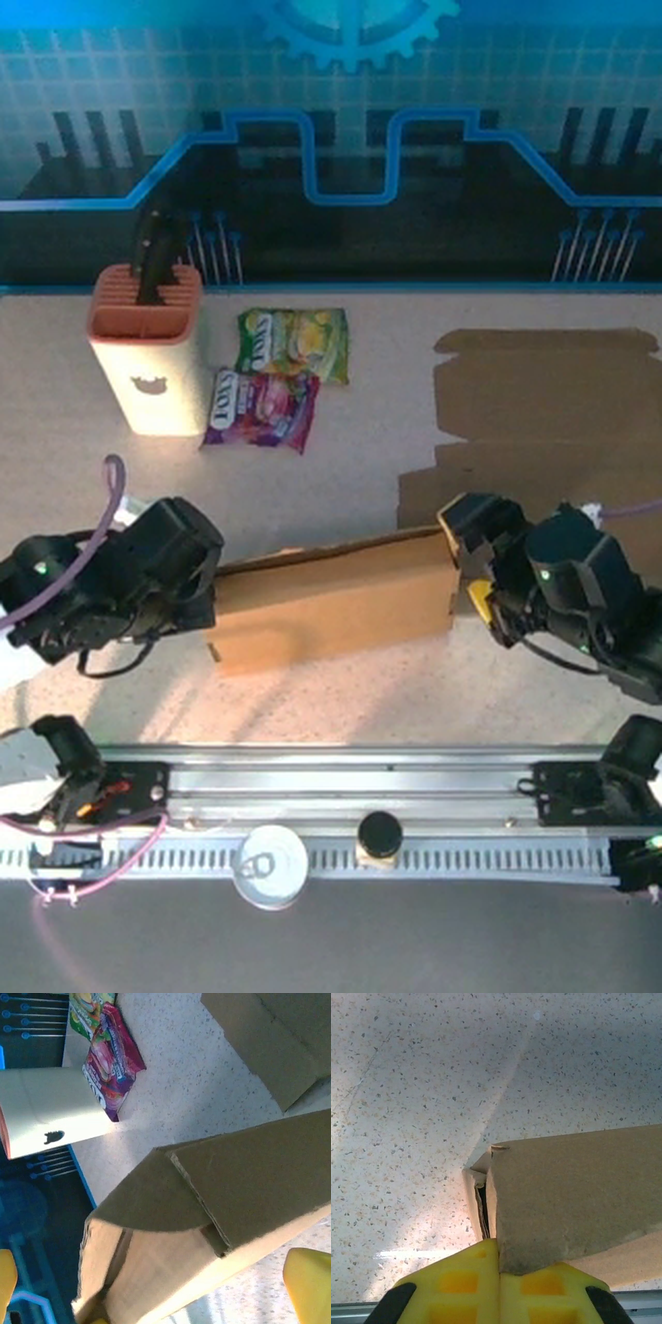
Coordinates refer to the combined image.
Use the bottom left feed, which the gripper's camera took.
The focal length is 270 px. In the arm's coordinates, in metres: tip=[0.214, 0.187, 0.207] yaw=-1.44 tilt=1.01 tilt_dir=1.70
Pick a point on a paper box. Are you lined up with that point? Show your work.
Paper box: at (235, 1195)
Going straight down, the gripper lands at: (202, 1238)
Gap right in the image ≈ -0.003 m
Gap up in the image ≈ 0.011 m
Image right, in the arm's axes = (cos(yaw), sin(yaw)) = (cos(-1.44), sin(-1.44)) = (0.130, -0.991)
Image up, in the arm's axes = (-sin(yaw), cos(yaw)) = (0.991, 0.130)
Move = gap right × image right + gap up × image up = -0.003 × (0.130, -0.991) + 0.011 × (0.991, 0.130) = (0.011, 0.004) m
New position = tip + move = (0.214, 0.187) + (0.011, 0.004) = (0.225, 0.191) m
Length of the move = √(0.011² + 0.004²) = 0.012 m
Lined up (within 0.02 m)? 0.012 < 0.02, so yes
